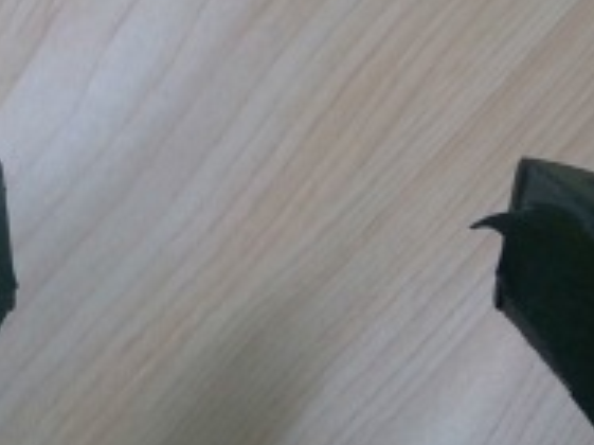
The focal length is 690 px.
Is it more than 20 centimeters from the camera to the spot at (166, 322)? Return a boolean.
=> false
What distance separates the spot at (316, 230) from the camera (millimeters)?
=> about 162 millimeters
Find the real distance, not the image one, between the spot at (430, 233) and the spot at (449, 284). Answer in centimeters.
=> about 1.3 centimeters
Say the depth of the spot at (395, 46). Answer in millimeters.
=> about 187 millimeters
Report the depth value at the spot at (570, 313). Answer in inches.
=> about 3.7 inches
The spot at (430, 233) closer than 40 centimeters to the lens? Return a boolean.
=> true
